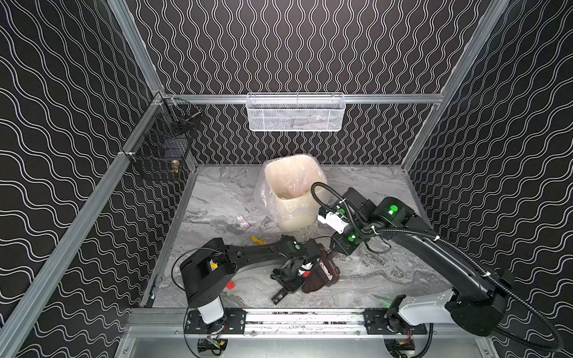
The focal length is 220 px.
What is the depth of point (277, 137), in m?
1.143
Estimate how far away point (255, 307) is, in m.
0.796
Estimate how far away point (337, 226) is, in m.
0.622
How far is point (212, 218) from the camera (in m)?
1.024
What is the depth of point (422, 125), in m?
1.070
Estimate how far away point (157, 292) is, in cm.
82.7
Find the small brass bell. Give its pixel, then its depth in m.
(175, 163), 0.831 m
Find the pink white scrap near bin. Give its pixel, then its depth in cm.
(242, 222), 99.7 cm
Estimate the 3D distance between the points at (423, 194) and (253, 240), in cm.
86.6
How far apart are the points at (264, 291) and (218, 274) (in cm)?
44.4
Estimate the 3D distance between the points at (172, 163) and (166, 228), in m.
0.357
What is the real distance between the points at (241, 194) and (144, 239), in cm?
43.7
